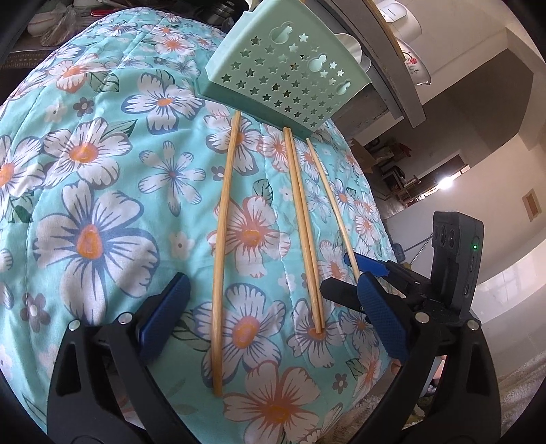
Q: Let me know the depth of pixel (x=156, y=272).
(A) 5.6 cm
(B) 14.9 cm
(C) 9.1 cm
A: C
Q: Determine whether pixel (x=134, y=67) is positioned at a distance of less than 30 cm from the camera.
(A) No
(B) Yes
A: B
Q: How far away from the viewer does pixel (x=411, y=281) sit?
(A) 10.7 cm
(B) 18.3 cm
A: B
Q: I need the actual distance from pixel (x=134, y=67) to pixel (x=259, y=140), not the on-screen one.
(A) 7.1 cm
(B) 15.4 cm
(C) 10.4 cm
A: B
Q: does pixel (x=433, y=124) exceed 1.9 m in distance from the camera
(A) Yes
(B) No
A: A
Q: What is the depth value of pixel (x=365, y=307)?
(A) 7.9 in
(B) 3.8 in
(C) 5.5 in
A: B
